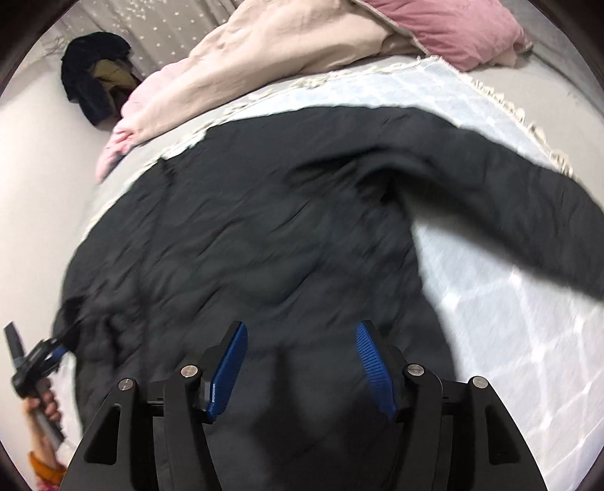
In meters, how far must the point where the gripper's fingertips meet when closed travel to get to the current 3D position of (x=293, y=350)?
0.031

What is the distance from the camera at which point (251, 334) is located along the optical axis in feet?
0.541

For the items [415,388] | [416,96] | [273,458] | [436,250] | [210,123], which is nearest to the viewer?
[415,388]

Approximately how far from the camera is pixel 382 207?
0.606 feet

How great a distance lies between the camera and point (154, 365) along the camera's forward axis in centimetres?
17.2

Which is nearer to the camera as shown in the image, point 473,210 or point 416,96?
point 473,210

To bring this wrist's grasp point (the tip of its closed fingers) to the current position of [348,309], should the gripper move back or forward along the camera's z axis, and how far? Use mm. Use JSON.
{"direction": "forward", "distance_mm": 27}

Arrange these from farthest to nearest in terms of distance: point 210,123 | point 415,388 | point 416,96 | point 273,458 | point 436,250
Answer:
1. point 210,123
2. point 416,96
3. point 436,250
4. point 273,458
5. point 415,388

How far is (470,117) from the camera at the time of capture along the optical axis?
22.1 centimetres

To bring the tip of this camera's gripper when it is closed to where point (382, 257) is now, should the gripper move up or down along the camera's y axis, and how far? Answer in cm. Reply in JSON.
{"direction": "up", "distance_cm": 4.3}

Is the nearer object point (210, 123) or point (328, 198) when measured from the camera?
point (328, 198)

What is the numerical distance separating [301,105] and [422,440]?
0.424 metres

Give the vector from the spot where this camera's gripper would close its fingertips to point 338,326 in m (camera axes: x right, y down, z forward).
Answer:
(0.022, 0.004, 0.022)

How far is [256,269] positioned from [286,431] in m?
0.126

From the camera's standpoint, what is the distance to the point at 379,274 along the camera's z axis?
16.6 cm

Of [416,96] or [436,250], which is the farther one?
[416,96]

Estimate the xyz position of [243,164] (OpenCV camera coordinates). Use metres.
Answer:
(-0.074, -0.125, 0.262)

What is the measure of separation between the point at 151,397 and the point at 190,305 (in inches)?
5.46

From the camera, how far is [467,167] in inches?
6.00

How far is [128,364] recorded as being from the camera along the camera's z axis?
182 millimetres

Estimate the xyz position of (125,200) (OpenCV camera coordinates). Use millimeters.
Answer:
(-375, -138, 373)

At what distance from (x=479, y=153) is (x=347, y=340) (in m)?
0.204

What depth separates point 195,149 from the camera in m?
0.347

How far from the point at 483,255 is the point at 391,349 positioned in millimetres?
145

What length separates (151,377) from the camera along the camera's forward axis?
16.7 centimetres

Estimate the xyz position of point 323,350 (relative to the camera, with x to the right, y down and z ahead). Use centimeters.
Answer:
(1.3, 5.5, 14.6)

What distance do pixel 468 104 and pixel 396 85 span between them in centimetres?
12.9
